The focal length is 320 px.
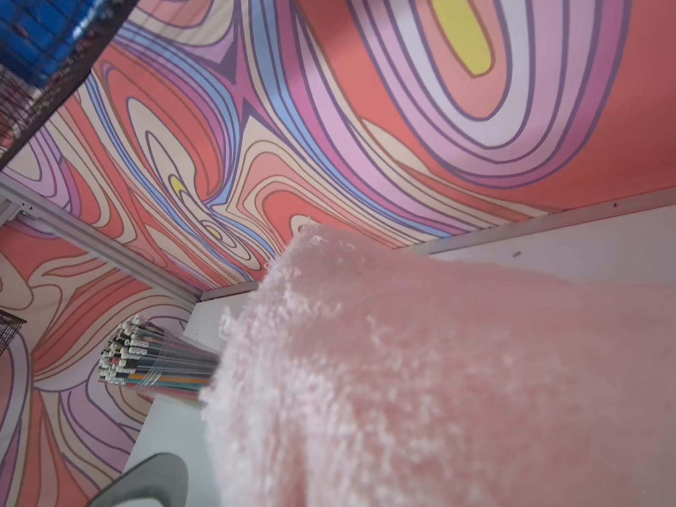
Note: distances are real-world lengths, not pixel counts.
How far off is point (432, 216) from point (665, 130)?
0.765 feet

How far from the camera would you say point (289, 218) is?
1.662ft

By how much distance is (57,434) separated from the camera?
58.8 cm

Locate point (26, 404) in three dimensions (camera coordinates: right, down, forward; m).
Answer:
(-0.546, 0.248, 0.564)

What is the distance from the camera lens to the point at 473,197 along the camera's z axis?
1.276ft

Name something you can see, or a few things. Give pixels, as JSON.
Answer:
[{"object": "pale pink fluffy rag", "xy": [447, 390]}]

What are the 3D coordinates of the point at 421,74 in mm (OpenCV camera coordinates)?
(80, -158, 298)

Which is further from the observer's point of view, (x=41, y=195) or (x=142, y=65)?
(x=41, y=195)

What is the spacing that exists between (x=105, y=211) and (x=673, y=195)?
2.734 feet

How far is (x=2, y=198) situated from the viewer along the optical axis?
0.569 meters

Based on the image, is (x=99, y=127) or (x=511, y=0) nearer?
(x=511, y=0)

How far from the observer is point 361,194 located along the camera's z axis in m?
0.431

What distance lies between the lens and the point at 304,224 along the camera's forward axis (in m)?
0.508

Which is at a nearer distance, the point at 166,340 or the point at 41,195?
the point at 166,340

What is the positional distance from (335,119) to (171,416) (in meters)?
0.574

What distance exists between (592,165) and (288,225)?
1.320 feet

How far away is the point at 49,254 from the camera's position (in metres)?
0.624

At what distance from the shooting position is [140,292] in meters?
0.735
